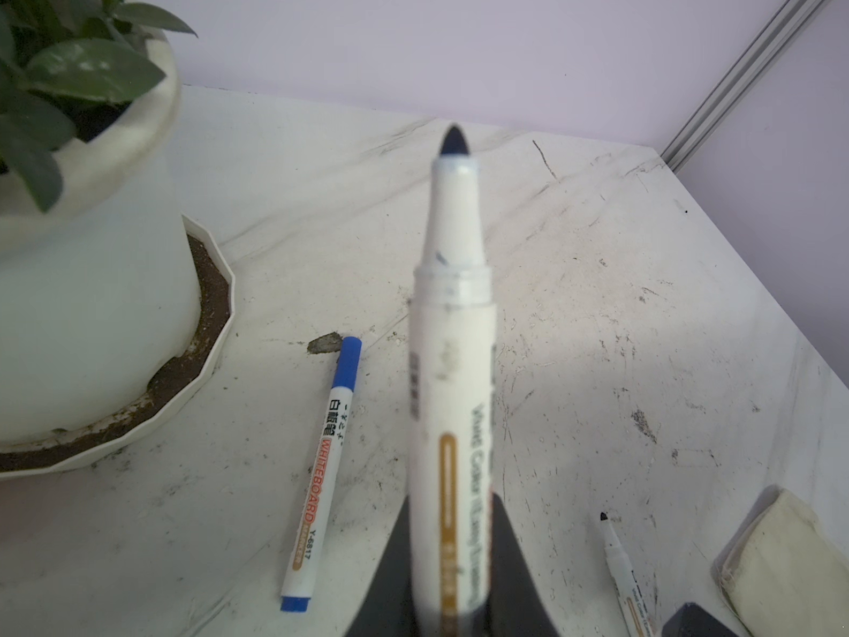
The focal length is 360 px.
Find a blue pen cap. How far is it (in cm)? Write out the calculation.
Pixel: (344, 379)
Edge pixels: (343, 386), (352, 336)
Size in pixels = √((352 − 343)² + (386 − 336)²) = 51 px
Physical size ≈ 3.2 cm
Distance from the camera = focal length × physical size ÷ size in pixels = 360 × 3.2 ÷ 51 = 22.6 cm
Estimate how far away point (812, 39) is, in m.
0.477
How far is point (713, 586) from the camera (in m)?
0.249
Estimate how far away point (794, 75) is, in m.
0.497
